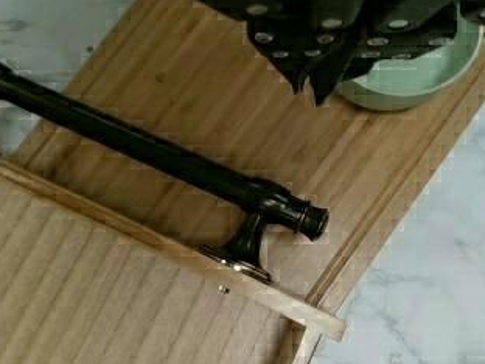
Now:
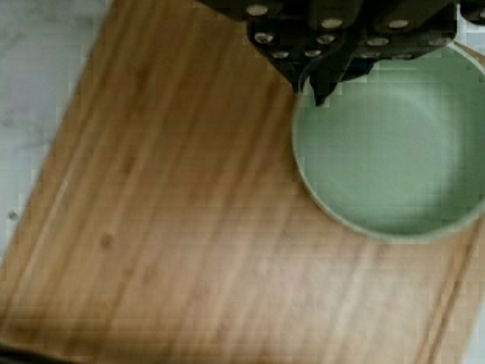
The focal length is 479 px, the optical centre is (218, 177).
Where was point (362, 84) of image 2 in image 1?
hidden
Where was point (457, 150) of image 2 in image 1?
[441, 61]
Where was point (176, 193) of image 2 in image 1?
[221, 54]
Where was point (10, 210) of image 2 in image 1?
[87, 46]
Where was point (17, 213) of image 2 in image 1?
[93, 49]
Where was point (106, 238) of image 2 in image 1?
[160, 75]
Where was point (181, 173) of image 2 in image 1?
[228, 40]
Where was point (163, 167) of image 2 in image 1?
[216, 32]
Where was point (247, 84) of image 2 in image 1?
out of view
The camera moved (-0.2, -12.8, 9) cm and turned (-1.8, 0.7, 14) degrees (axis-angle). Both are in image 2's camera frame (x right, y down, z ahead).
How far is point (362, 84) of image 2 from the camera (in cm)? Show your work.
Same point in image 1: hidden, so can't triangulate
Depth ~ 31.0 cm
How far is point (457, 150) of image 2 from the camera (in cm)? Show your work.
Same point in image 1: (441, 61)
Lens distortion: small
With the camera's turn undone = (441, 61) rotated by (1.8, -0.7, -14) degrees = (400, -4)
Parallax in y = -4 - 150 = -154 px
Pixels from centre = -4 - 177 = -181 px
Depth = (focal length * move down - pixels from centre * move ahead) / parallax = (479 * (-12.8) - (-181) * 9) / (-154) = (-6131.2 - (-1629)) / (-154) = -4502.2 / (-154) = 29.2 cm
